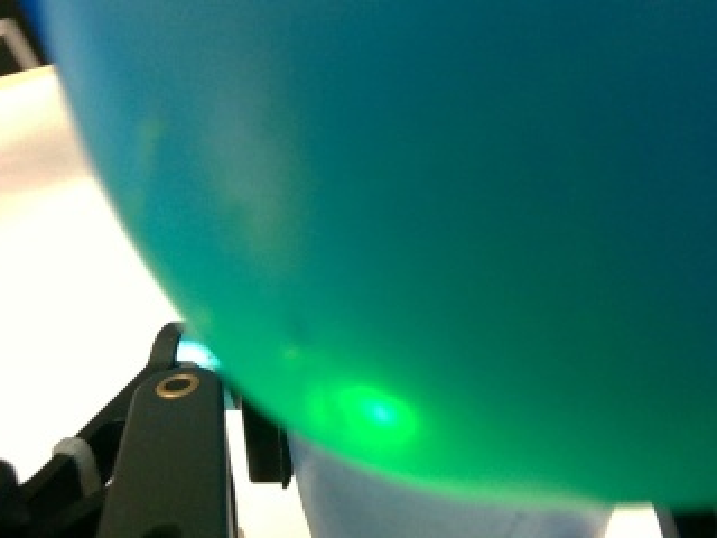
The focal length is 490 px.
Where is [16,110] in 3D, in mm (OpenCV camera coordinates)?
(-306, -142, 439)

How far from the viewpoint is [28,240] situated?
12.45 inches

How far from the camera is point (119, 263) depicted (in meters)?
0.295

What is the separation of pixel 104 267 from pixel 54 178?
0.393ft

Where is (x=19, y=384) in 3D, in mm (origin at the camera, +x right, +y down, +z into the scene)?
(-167, 57, 242)

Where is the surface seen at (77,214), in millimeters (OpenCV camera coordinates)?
(-189, -37, 331)

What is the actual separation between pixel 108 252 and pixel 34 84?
11.26 inches

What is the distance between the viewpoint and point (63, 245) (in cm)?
31.0

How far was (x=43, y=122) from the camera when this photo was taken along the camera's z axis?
42.1cm

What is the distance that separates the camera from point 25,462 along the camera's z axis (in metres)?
0.214

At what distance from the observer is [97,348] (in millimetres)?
253

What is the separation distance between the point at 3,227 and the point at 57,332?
0.118 m

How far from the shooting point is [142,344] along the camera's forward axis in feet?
0.831

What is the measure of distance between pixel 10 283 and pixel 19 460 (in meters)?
0.121

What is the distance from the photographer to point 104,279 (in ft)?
0.942

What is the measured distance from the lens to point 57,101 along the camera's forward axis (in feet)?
1.460
